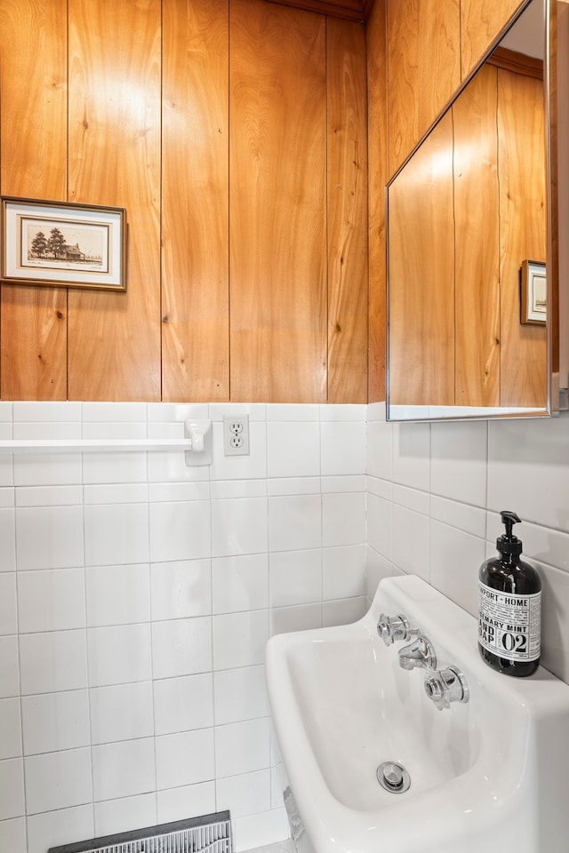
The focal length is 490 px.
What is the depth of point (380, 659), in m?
0.875
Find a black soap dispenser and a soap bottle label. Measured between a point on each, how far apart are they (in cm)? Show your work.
Black soap dispenser: pixel (508, 608), depth ≈ 58.8 cm
Soap bottle label: pixel (509, 624), depth ≈ 59.0 cm
Difference in the image plane ≈ 2.0 cm
Depth difference = 59.0 − 58.8 = 0.2 cm
Distance = √(difference in the image plane² + depth difference²) = √(2.0² + 0.2²) = 2.0 cm
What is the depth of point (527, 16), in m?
0.630
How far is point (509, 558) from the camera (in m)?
0.606
